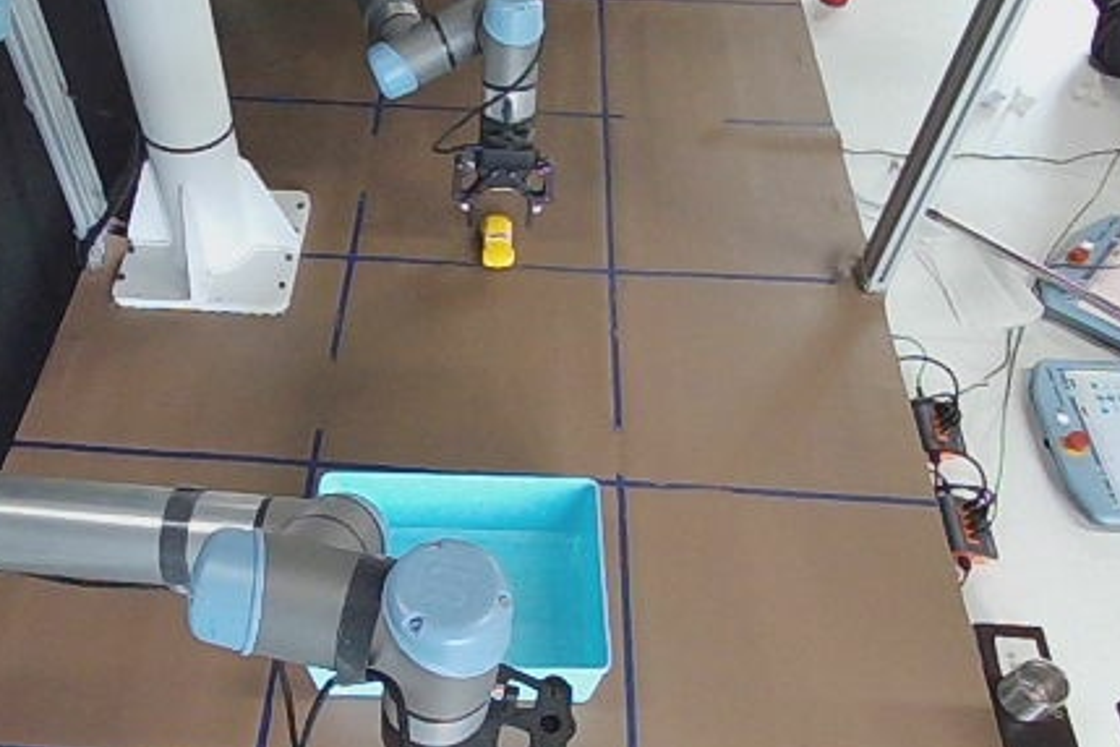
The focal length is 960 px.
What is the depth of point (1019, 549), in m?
1.305
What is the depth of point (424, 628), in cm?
53.8
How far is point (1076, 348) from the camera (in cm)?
150.3
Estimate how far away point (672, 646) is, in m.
1.106
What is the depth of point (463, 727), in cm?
63.5
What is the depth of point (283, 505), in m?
0.710
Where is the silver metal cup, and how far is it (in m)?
(1027, 690), 1.080 m
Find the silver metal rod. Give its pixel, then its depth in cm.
(1108, 304), 149.7 cm
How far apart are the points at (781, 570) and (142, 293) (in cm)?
96.8
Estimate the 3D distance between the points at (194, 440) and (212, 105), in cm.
43.1
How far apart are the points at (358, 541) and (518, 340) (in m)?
0.785
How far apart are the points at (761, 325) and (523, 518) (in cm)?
50.8
